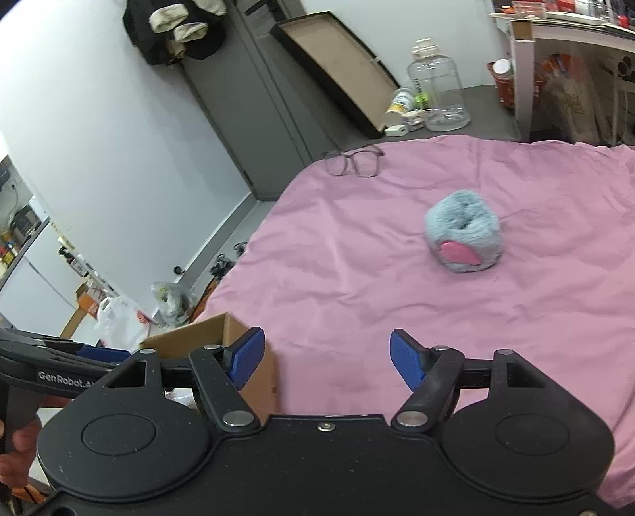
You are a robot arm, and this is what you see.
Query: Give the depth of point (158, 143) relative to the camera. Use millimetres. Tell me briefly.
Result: Seen from the camera, point (158, 143) lies at a depth of 1166 mm.
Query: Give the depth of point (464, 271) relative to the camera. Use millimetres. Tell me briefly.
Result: Seen from the camera, point (464, 271) lies at a depth of 313 mm.
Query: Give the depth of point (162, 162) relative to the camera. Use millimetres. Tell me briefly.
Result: Seen from the camera, point (162, 162) lies at a depth of 1203 mm.
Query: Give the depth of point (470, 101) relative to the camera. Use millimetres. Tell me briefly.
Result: Seen from the camera, point (470, 101) lies at a depth of 682 mm.
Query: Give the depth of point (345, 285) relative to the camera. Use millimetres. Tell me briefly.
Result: Seen from the camera, point (345, 285) lies at a depth of 375 mm.
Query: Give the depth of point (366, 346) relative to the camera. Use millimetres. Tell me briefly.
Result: Seen from the camera, point (366, 346) lies at a depth of 302 mm.
